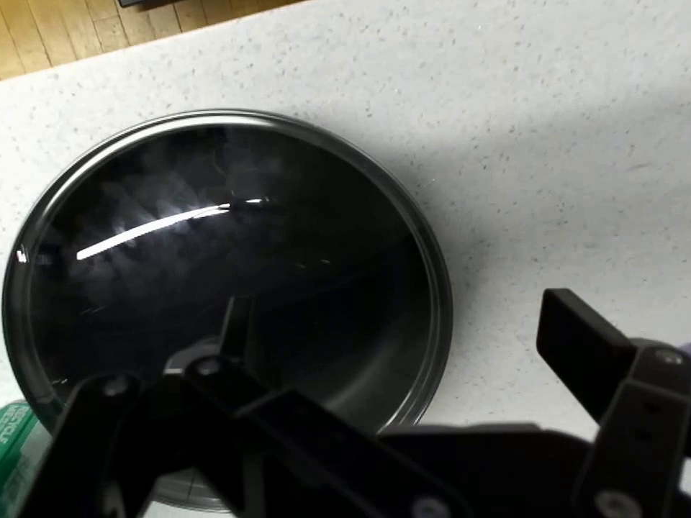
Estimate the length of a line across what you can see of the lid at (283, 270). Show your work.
Actual span ≈ 27.1 cm
Edges: (8, 267), (445, 273)
Span in pixels = √((445 − 8)² + (273 − 267)²) = 437 px
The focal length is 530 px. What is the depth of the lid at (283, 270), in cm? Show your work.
Depth = focal length × actual span / span in pixels = 530 × 27.1 / 437 = 32.9 cm
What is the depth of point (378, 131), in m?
0.36
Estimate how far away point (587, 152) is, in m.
0.37
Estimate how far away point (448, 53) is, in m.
0.34
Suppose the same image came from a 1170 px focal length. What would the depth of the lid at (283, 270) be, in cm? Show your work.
Depth = focal length × actual span / span in pixels = 1170 × 27.1 / 437 = 72.6 cm
